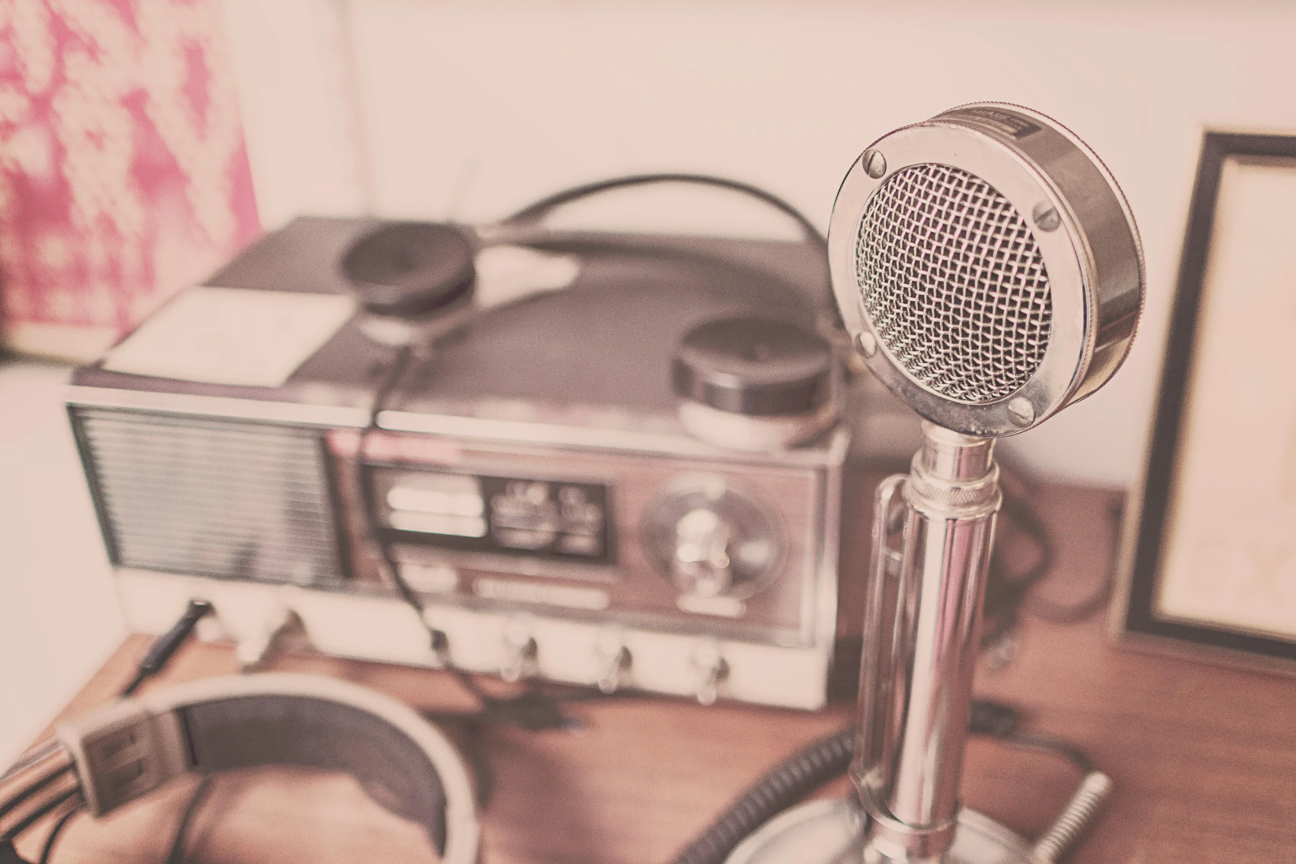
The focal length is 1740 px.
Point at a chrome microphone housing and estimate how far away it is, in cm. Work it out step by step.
Location: (986, 268)
Opposite edges: (919, 123), (1051, 413)
Size in the image = sqrt((1051 - 919)^2 + (413 - 123)^2) = 319 px
Actual size ≈ 9.3 cm
Distance = focal length * actual size / size in the image = 1740 * 9.3 / 319 = 50.7 cm
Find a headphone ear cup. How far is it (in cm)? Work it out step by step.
Location: (410, 268)
Opposite edges: (342, 273), (472, 262)
Size in the image = sqrt((472 - 342)^2 + (273 - 262)^2) = 130 px
Actual size ≈ 5.5 cm
Distance = focal length * actual size / size in the image = 1740 * 5.5 / 130 = 73.6 cm
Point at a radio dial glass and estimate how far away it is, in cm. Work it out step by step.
Location: (712, 540)
Opposite edges: (646, 517), (778, 564)
Size in the image = sqrt((778 - 646)^2 + (564 - 517)^2) = 140 px
Actual size ≈ 5.5 cm
Distance = focal length * actual size / size in the image = 1740 * 5.5 / 140 = 68.4 cm
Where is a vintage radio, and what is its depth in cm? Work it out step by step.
Location: (489, 457)
Opposite edges: (74, 425), (845, 477)
Size in the image = sqrt((845 - 74)^2 + (477 - 425)^2) = 773 px
Actual size ≈ 32.0 cm
Distance = focal length * actual size / size in the image = 1740 * 32.0 / 773 = 72.0 cm
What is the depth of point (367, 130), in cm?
92.3
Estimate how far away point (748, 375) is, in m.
0.66
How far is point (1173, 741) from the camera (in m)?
0.72
